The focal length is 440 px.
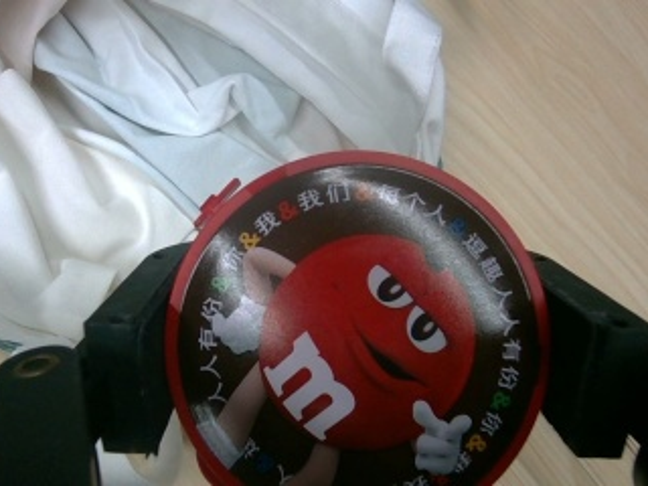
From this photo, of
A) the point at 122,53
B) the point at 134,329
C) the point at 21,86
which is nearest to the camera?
the point at 134,329

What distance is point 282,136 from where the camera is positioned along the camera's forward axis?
0.282 metres

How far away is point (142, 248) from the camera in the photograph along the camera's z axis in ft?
0.870

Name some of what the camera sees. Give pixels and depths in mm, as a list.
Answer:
- round tin [357, 322]: 69 mm

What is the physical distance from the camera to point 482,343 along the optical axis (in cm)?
7.1

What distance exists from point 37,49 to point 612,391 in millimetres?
309

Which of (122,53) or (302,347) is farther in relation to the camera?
(122,53)

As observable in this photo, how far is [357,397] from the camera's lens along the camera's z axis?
7.0 cm

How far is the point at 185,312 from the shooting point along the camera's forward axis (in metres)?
0.069

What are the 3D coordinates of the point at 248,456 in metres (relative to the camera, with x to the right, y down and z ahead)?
(-0.012, 0.034, 0.070)

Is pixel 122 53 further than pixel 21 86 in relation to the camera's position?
Yes

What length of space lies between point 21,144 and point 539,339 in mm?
275

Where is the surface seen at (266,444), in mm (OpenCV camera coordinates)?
(-9, 32, 70)

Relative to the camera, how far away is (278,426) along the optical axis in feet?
0.229

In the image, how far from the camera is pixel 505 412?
0.235ft

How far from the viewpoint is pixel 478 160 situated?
308mm

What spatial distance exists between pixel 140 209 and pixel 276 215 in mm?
228

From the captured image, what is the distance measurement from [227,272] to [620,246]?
1.092 feet
